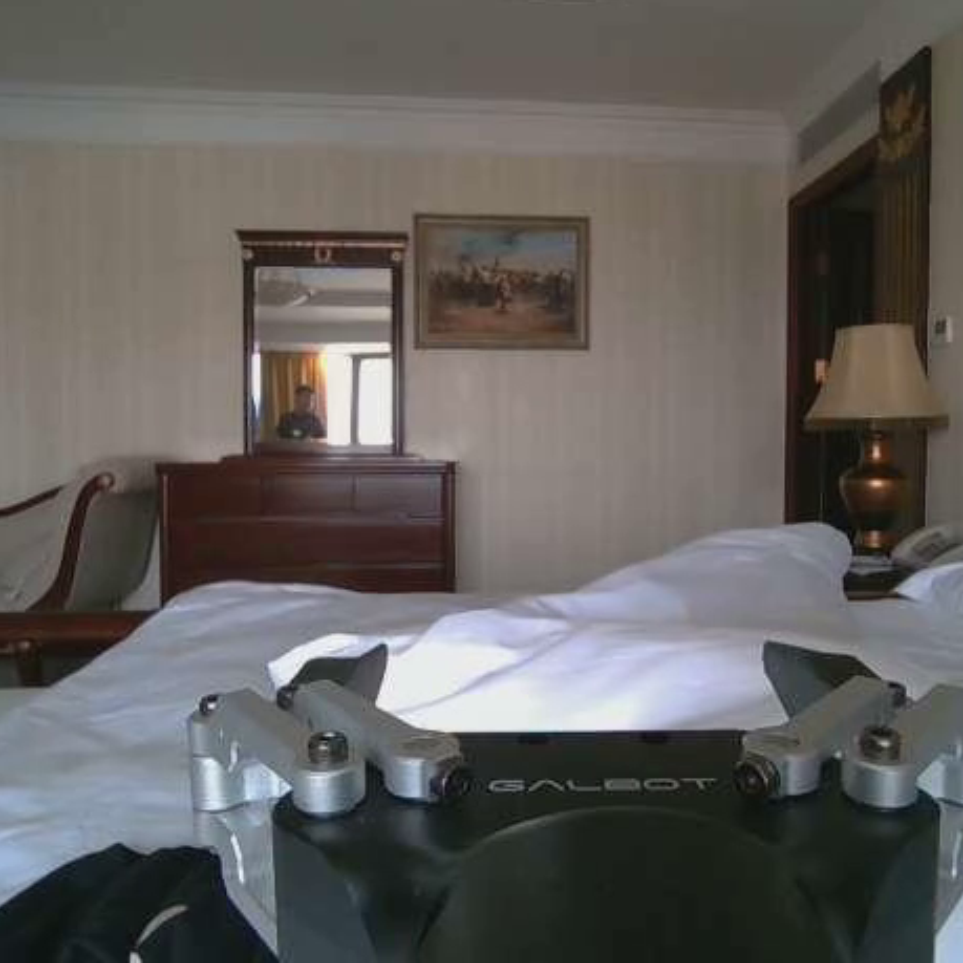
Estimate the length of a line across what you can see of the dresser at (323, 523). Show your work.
Real span ~ 111.6 cm
Endpoints: (160, 530), (451, 519)
Span in pixels = sqrt((451 - 160)**2 + (530 - 519)**2) = 291 px
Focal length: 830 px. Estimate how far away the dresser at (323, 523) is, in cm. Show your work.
Depth = focal length * real span / span in pixels = 830 * 111.6 / 291 = 318.3 cm
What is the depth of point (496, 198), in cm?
370.1
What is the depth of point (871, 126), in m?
3.047
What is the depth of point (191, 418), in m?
3.610
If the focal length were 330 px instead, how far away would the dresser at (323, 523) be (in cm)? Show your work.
Depth = focal length * real span / span in pixels = 330 * 111.6 / 291 = 126.6 cm
